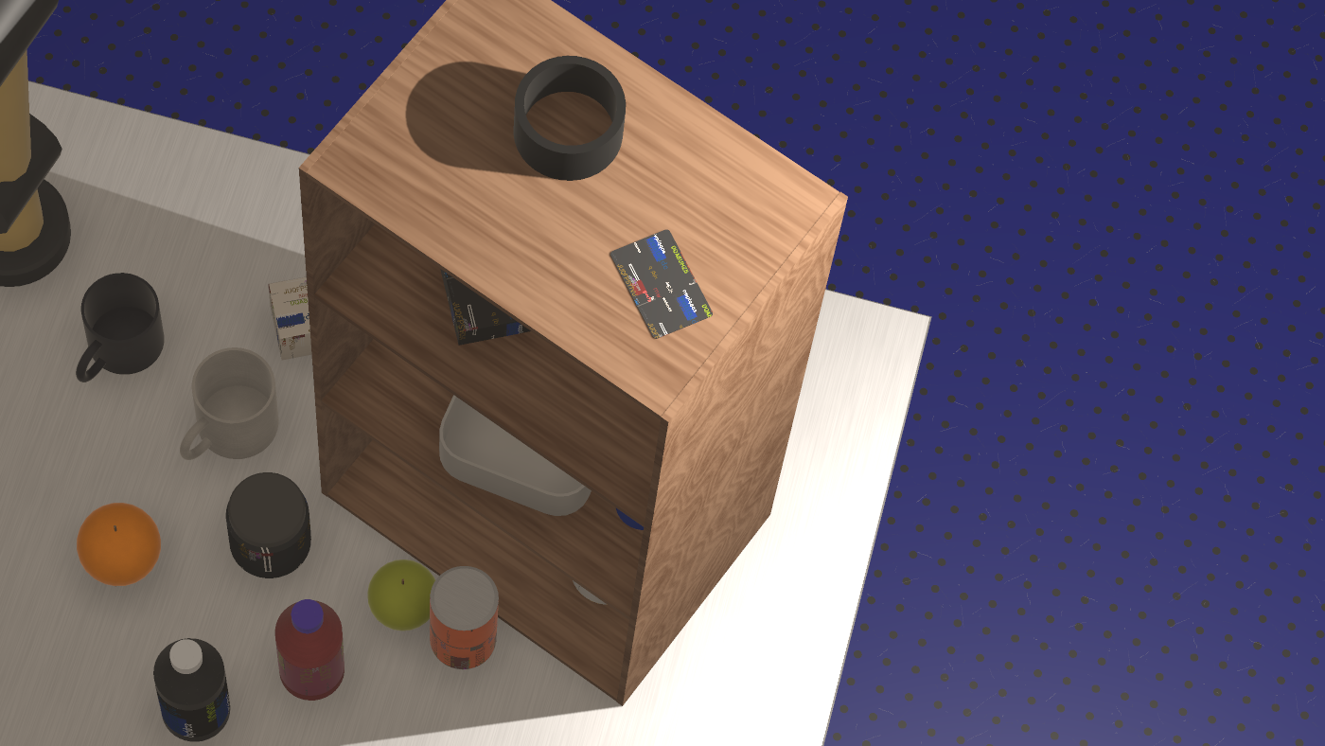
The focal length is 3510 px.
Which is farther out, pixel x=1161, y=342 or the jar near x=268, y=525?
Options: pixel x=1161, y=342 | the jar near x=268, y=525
pixel x=1161, y=342
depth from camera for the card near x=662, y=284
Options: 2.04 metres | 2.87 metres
2.87 metres
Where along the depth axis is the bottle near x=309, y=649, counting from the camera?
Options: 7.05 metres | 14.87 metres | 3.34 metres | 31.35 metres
3.34 metres
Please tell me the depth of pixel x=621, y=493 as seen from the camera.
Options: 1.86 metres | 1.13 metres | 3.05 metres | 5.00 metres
3.05 metres
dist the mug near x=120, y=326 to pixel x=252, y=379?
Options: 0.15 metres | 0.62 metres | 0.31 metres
0.15 metres
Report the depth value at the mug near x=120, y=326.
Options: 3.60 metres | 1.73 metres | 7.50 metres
3.60 metres
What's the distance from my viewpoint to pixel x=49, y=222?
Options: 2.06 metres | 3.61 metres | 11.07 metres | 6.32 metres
3.61 metres
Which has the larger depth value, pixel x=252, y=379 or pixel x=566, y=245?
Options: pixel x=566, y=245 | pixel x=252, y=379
pixel x=252, y=379
